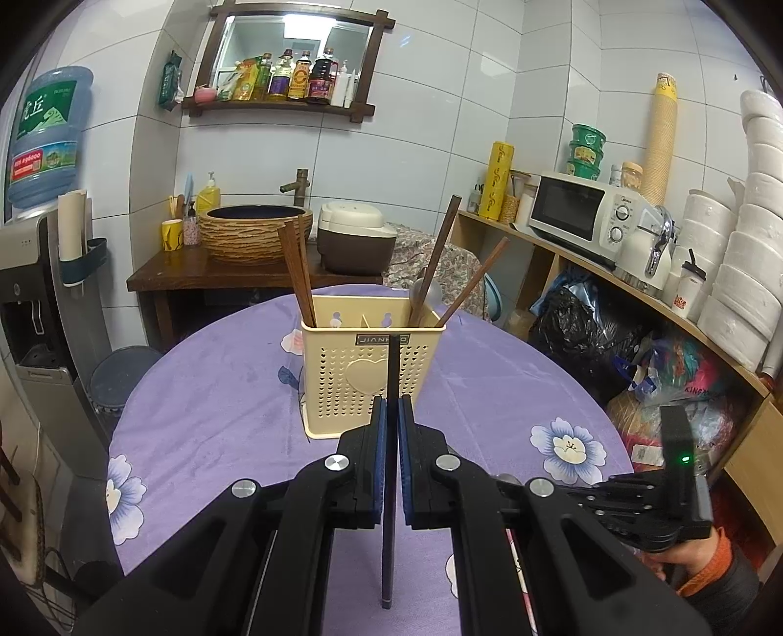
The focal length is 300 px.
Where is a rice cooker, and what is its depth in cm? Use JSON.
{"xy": [355, 237], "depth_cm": 77.0}
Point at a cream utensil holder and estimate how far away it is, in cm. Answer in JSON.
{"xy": [346, 354], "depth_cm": 27.9}
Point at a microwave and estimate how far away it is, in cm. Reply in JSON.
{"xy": [583, 215], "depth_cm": 81.3}
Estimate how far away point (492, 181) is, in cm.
112.4
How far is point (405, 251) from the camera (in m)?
0.970
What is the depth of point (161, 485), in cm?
21.2
